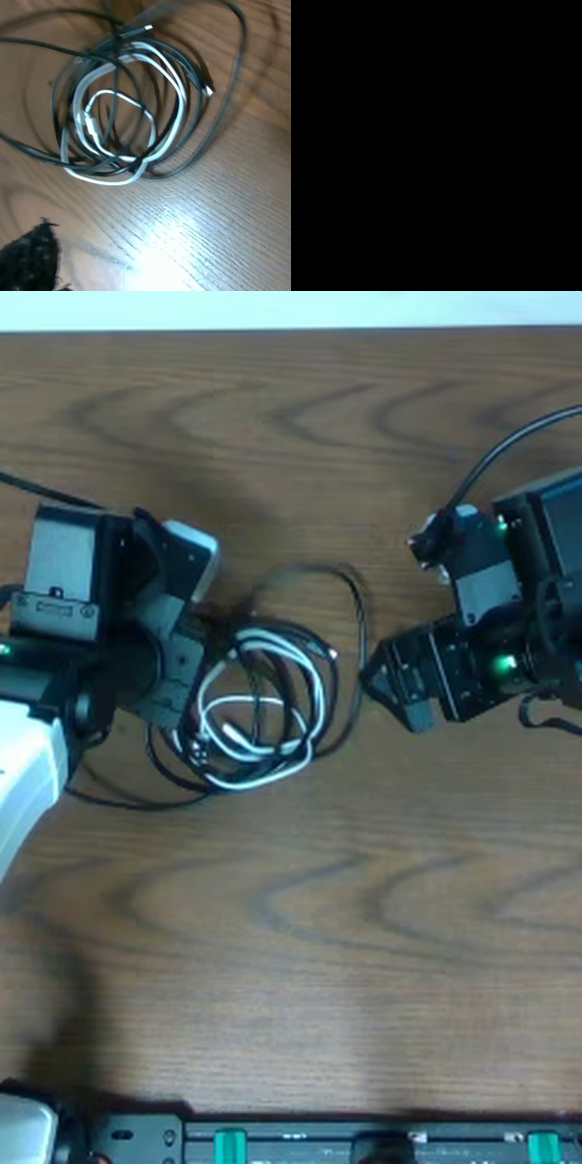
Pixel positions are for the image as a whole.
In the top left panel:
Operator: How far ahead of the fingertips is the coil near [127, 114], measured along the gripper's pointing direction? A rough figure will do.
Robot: Around 19 centimetres
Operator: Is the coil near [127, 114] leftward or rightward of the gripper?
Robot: Left
